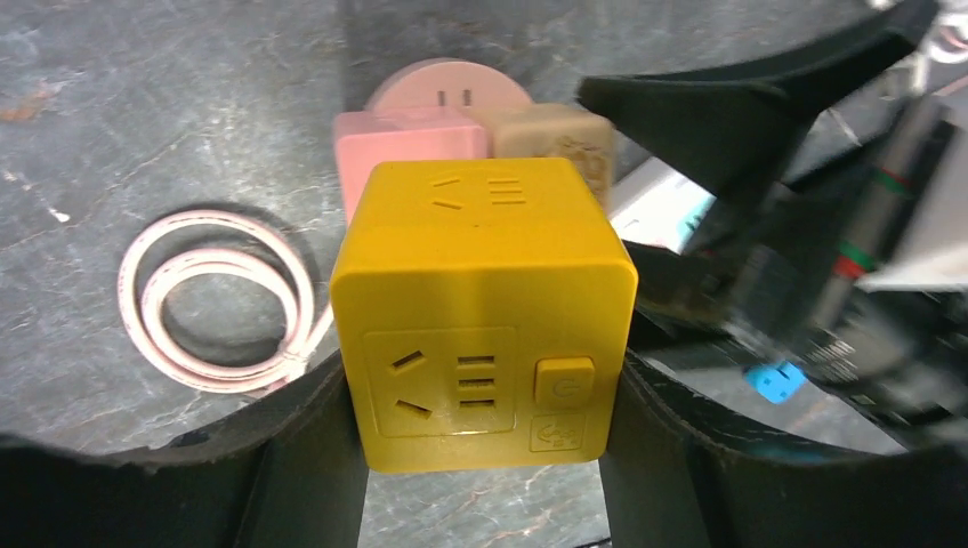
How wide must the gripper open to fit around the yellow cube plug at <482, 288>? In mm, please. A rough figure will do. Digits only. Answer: 59
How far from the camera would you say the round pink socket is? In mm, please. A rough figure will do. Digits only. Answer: 238
